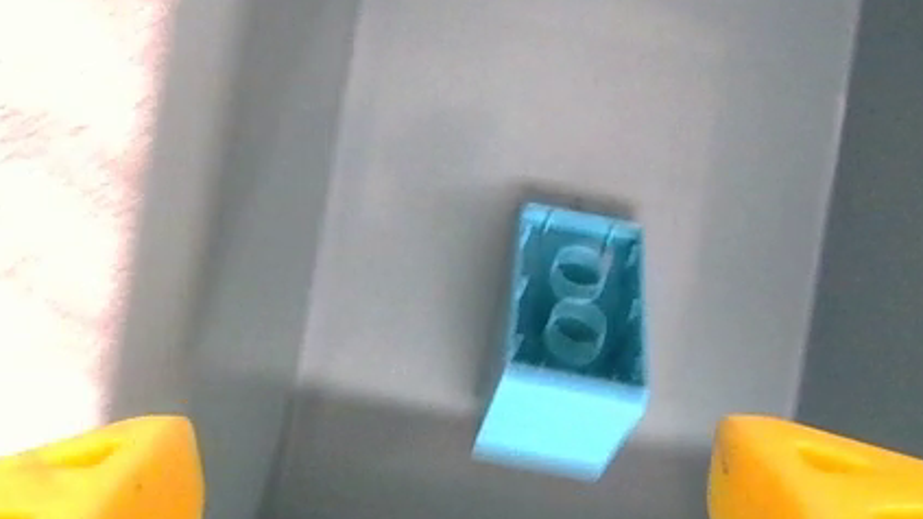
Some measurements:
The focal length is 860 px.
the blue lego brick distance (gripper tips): 9 cm
